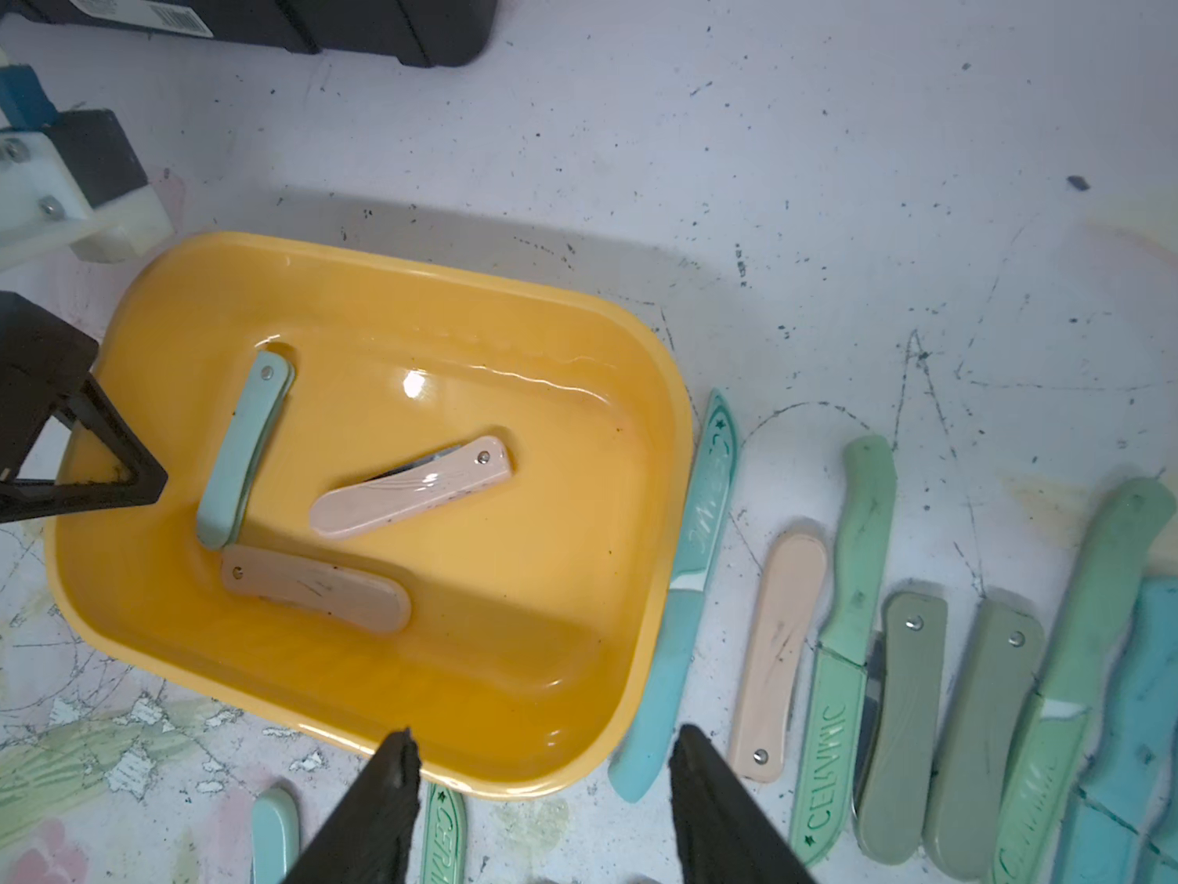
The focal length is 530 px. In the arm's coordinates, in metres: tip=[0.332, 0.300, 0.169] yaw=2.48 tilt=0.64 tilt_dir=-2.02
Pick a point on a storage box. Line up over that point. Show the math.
Storage box: pixel (526, 627)
Spot straight below the gripper: (591, 637)
Gap right in the image ≈ -0.029 m
Gap up in the image ≈ 0.004 m
Image right, in the arm's axes = (cos(yaw), sin(yaw)) = (cos(2.48), sin(2.48)) = (-0.789, 0.614)
Image up, in the arm's axes = (-sin(yaw), cos(yaw)) = (-0.614, -0.789)
Move = gap right · image right + gap up · image up = -0.029 · (-0.789, 0.614) + 0.004 · (-0.614, -0.789) = (0.020, -0.021) m
Target = tip + move = (0.332, 0.300) + (0.020, -0.021) = (0.352, 0.279) m
Length of the move = √(0.020² + (-0.021)²) = 0.029 m
Lined up before the move (within 0.02 m)? 0.029 ≥ 0.02, so no
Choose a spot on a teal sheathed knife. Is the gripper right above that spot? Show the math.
Teal sheathed knife: pixel (695, 561)
Spot straight below the gripper: (591, 637)
Gap right in the image ≈ 0.047 m
Gap up in the image ≈ 0.033 m
Image right, in the arm's axes = (cos(yaw), sin(yaw)) = (cos(2.48), sin(2.48)) = (-0.789, 0.614)
Image up, in the arm's axes = (-sin(yaw), cos(yaw)) = (-0.614, -0.789)
Move = gap right · image right + gap up · image up = 0.047 · (-0.789, 0.614) + 0.033 · (-0.614, -0.789) = (-0.057, 0.003) m
Target = tip + move = (0.332, 0.300) + (-0.057, 0.003) = (0.275, 0.303) m
Length of the move = √((-0.057)² + 0.003²) = 0.057 m
Lined up (within 0.02 m)? 0.057 ≥ 0.02, so no
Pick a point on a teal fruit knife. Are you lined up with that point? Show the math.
Teal fruit knife: pixel (245, 447)
Spot straight below the gripper: (591, 637)
Gap right in the image ≈ -0.173 m
Gap up in the image ≈ 0.083 m
Image right, in the arm's axes = (cos(yaw), sin(yaw)) = (cos(2.48), sin(2.48)) = (-0.789, 0.614)
Image up, in the arm's axes = (-sin(yaw), cos(yaw)) = (-0.614, -0.789)
Move = gap right · image right + gap up · image up = -0.173 · (-0.789, 0.614) + 0.083 · (-0.614, -0.789) = (0.086, -0.172) m
Target = tip + move = (0.332, 0.300) + (0.086, -0.172) = (0.418, 0.128) m
Length of the move = √(0.086² + (-0.172)²) = 0.192 m
Lined up (within 0.02 m)? 0.192 ≥ 0.02, so no
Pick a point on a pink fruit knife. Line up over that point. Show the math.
Pink fruit knife: pixel (411, 487)
Spot straight below the gripper: (591, 637)
Gap right in the image ≈ -0.083 m
Gap up in the image ≈ 0.063 m
Image right, in the arm's axes = (cos(yaw), sin(yaw)) = (cos(2.48), sin(2.48)) = (-0.789, 0.614)
Image up, in the arm's axes = (-sin(yaw), cos(yaw)) = (-0.614, -0.789)
Move = gap right · image right + gap up · image up = -0.083 · (-0.789, 0.614) + 0.063 · (-0.614, -0.789) = (0.027, -0.101) m
Target = tip + move = (0.332, 0.300) + (0.027, -0.101) = (0.359, 0.199) m
Length of the move = √(0.027² + (-0.101)²) = 0.105 m
Lined up before the move (within 0.02 m)? 0.105 ≥ 0.02, so no
